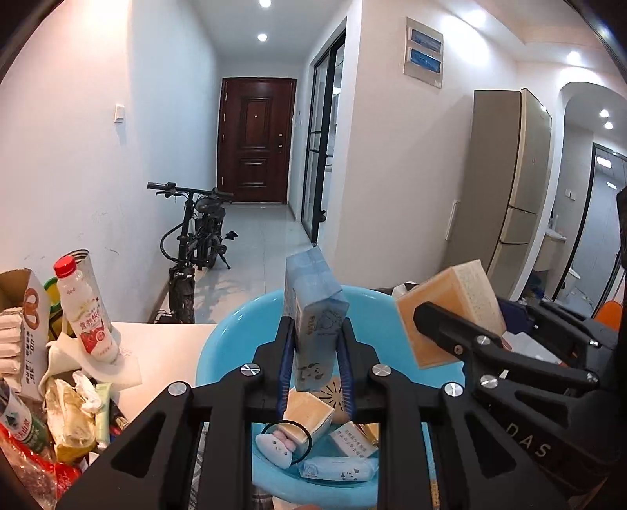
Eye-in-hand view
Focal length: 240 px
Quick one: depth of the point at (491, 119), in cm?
107.4cm

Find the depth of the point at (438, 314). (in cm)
10.9cm

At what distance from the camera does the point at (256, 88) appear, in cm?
294.5cm

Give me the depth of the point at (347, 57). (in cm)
114.3cm

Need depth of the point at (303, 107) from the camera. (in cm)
276.4cm

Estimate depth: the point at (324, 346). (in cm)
11.1cm

